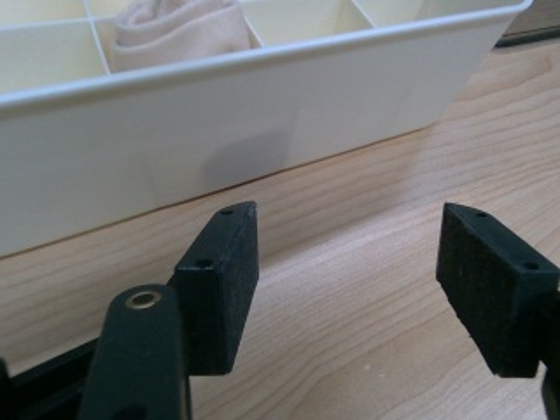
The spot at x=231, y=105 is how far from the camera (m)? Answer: 0.125 m
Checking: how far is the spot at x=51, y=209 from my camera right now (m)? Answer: 0.135 m
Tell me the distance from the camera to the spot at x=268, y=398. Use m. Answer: 0.137 m
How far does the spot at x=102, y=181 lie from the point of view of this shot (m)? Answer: 0.132 m
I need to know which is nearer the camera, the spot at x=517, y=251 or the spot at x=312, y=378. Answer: the spot at x=517, y=251
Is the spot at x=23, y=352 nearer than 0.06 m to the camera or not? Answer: no
